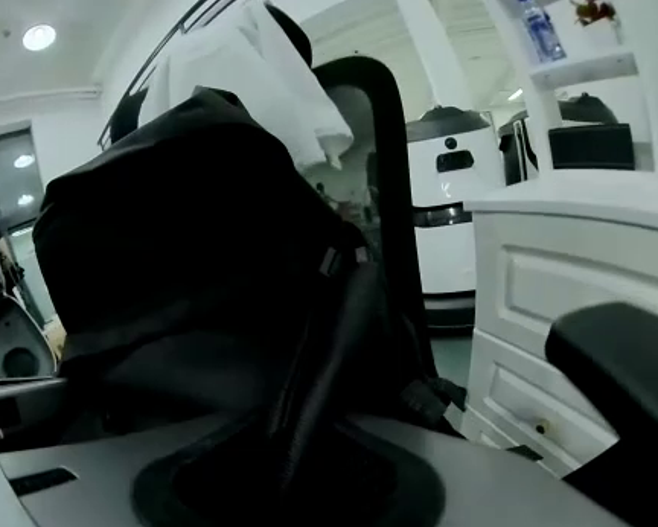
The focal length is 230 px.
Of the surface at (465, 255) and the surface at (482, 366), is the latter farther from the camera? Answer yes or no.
no
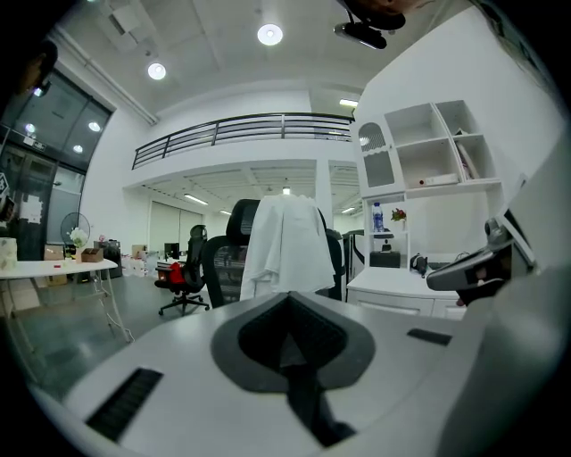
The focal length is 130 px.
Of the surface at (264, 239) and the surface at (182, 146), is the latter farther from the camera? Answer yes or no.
yes
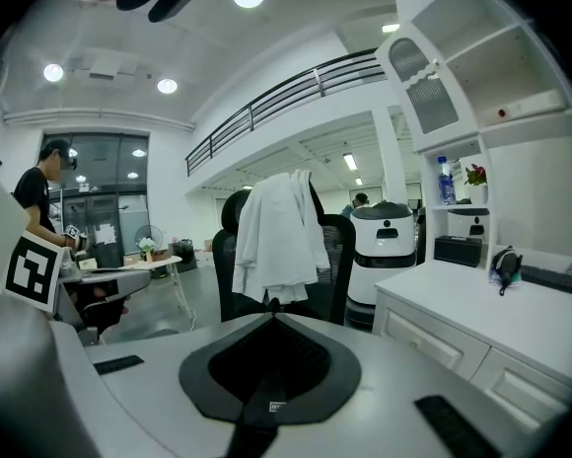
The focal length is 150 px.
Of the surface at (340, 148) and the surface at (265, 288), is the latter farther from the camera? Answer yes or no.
no
